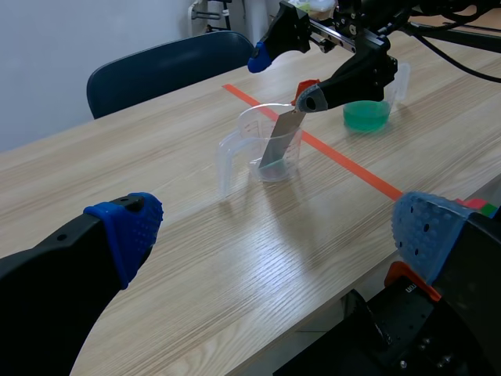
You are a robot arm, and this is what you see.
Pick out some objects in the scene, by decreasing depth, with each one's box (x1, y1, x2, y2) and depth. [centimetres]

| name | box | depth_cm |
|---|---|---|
| dark blue chair | [87, 31, 254, 118] | 70.4 |
| cup with green liquid | [344, 63, 410, 132] | 49.7 |
| clear plastic measuring cup | [217, 103, 301, 197] | 41.2 |
| metal spatula | [259, 109, 306, 168] | 38.0 |

